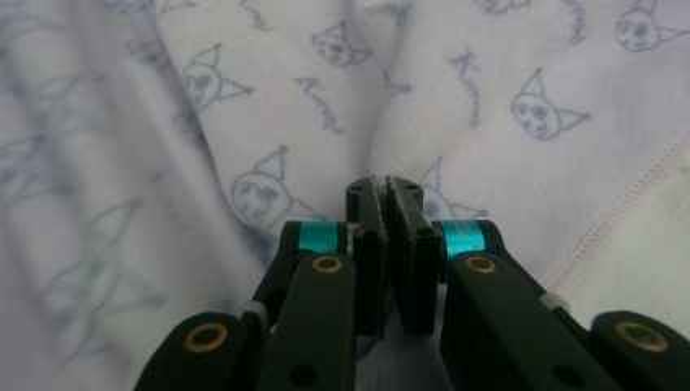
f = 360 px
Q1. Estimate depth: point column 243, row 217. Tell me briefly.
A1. The depth is 0.107 m.

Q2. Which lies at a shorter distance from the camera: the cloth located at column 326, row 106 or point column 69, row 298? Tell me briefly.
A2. Going with point column 69, row 298.

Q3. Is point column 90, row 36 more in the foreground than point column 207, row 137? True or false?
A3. False.

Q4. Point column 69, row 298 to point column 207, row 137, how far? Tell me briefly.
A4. About 0.063 m apart.

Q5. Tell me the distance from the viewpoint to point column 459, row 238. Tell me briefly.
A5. The depth is 0.080 m.

